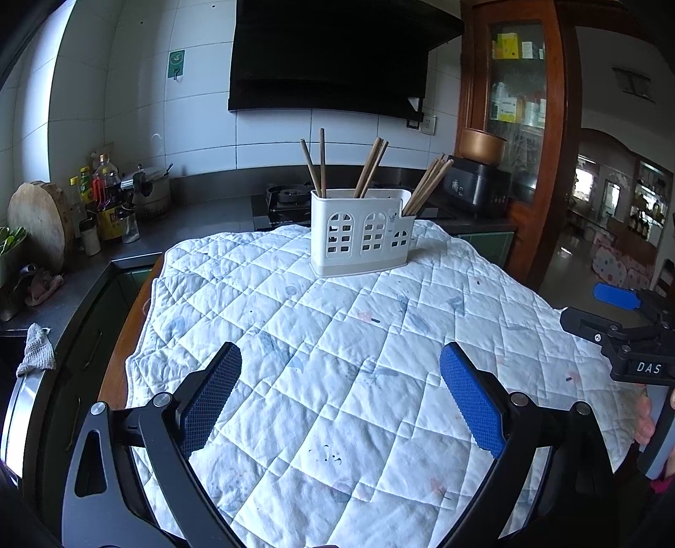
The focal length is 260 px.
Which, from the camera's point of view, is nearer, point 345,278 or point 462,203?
point 345,278

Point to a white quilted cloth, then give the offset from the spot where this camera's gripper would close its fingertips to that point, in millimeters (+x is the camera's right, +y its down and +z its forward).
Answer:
(338,337), offset (-3, 50, 200)

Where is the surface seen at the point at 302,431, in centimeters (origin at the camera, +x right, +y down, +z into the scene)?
(-3.6, 15.2, 21.4)

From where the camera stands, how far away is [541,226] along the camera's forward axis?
2.961ft

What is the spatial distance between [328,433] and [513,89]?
5.105 ft

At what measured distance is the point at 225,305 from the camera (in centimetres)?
37.5

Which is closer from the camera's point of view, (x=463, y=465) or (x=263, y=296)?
(x=463, y=465)

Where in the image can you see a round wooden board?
(38,224)

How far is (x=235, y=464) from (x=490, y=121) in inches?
63.69

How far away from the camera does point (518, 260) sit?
104.7cm

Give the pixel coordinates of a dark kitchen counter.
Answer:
(203, 215)

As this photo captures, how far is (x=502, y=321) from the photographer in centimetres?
37.1

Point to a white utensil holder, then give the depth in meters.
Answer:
(362, 231), 0.438 meters

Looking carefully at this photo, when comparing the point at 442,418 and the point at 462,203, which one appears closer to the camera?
the point at 442,418

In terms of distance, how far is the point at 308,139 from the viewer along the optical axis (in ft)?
3.441

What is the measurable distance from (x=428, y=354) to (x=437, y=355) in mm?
13

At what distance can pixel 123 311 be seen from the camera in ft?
1.844

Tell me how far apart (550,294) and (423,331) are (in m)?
2.449

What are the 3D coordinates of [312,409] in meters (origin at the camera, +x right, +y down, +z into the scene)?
(-0.028, 0.139, 0.238)

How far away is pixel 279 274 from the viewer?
18.13 inches

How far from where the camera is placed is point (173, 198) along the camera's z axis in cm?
92.5
